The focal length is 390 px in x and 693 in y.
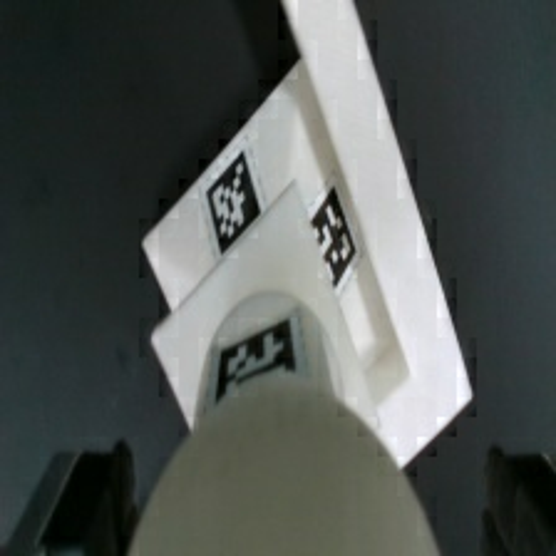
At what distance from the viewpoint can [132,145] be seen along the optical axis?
0.184 metres

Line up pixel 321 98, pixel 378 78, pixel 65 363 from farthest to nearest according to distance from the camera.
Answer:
pixel 65 363 > pixel 378 78 > pixel 321 98

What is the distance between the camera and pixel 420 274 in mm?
163

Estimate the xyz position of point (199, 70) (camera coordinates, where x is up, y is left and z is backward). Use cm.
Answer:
(5.2, 3.7, -17.9)

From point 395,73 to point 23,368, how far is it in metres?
0.201

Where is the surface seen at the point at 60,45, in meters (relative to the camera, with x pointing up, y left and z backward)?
(0.058, 0.099, -0.177)

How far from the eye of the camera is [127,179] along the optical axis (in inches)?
7.32

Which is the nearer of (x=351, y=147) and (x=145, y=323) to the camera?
(x=351, y=147)

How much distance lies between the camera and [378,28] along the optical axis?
6.94 inches

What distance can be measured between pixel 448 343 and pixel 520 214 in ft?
0.193

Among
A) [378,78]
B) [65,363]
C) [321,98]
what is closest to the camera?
[321,98]

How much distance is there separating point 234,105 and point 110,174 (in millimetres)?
62

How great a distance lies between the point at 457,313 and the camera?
19.7cm

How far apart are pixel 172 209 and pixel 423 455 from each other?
14.7cm

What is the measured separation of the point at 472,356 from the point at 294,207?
0.124 meters

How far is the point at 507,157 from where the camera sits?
18.5cm

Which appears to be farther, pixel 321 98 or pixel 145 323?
pixel 145 323

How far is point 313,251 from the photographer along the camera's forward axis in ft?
0.422

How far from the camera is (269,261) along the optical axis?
0.423 ft

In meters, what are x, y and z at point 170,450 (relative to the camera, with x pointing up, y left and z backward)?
(-0.053, 0.059, -0.208)

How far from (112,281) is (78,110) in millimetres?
47

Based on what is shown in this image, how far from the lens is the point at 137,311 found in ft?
0.643

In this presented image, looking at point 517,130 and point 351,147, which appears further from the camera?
point 517,130
